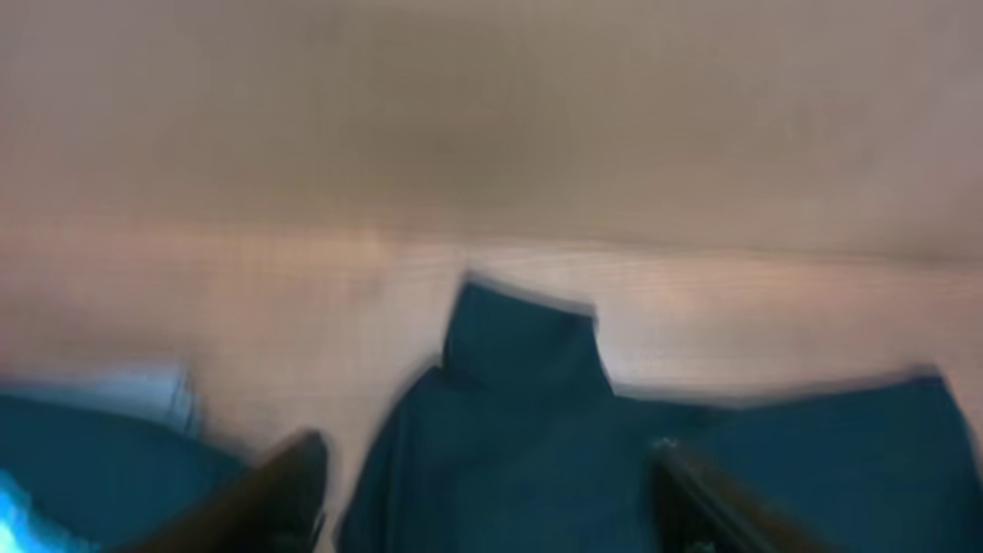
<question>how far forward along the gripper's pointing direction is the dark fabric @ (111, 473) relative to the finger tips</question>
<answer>About 0.18 metres.</answer>
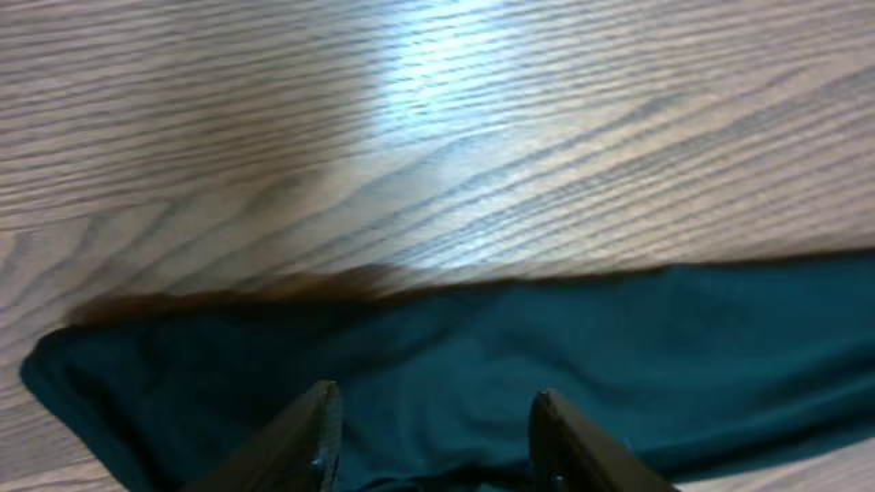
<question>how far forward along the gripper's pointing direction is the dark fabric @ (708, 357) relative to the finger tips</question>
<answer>About 0.13 metres.</answer>
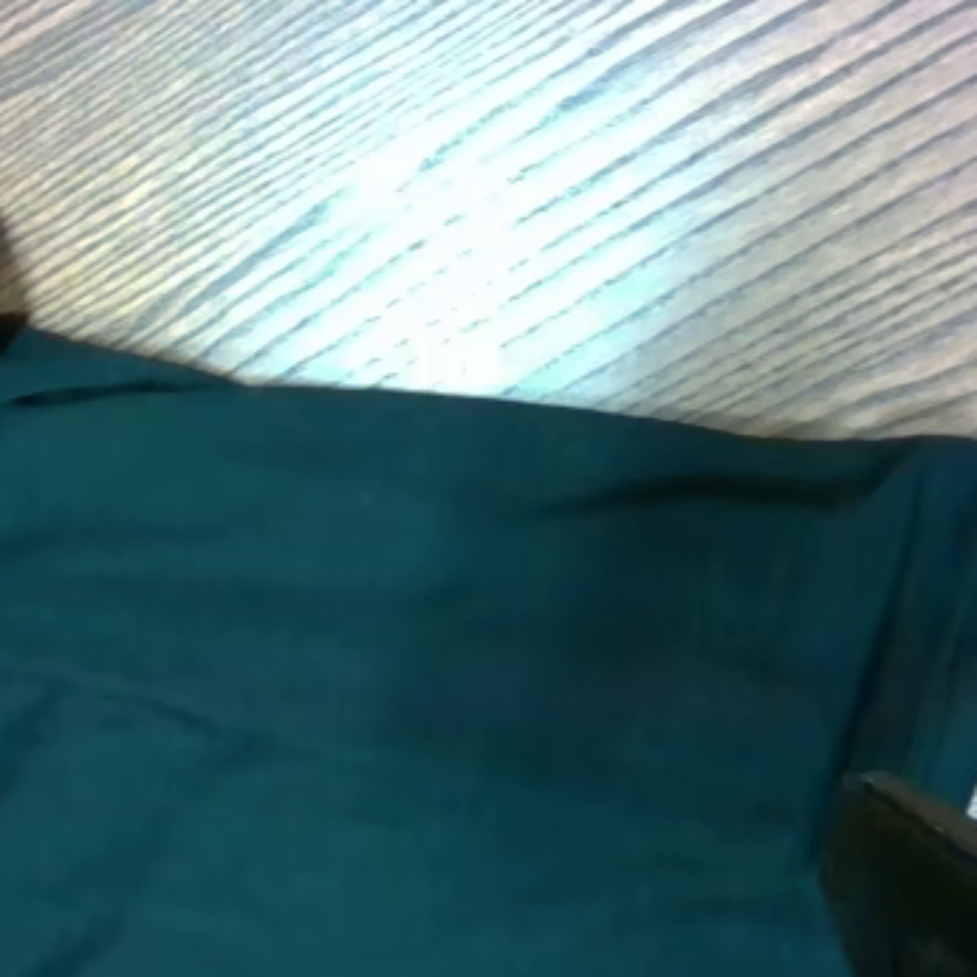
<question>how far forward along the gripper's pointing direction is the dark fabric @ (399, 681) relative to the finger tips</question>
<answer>About 0.18 metres.</answer>
